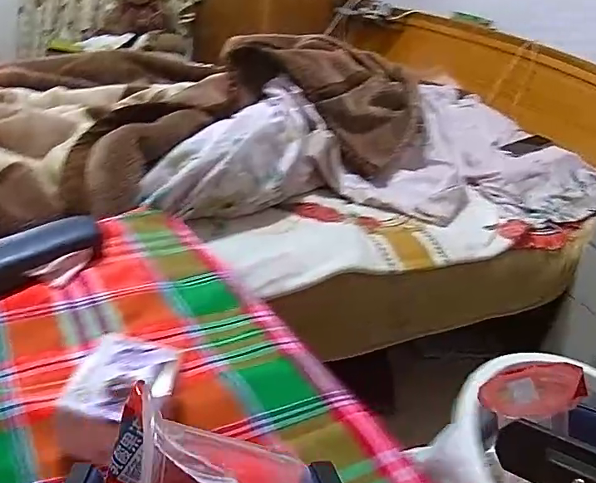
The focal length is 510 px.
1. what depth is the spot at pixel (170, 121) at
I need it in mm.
747 mm.
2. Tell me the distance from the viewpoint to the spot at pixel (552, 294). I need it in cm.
107.6 cm.
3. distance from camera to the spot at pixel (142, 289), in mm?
391 mm.
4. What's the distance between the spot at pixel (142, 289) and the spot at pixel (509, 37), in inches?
64.8 in.
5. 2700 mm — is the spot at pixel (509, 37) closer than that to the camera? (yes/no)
Yes.
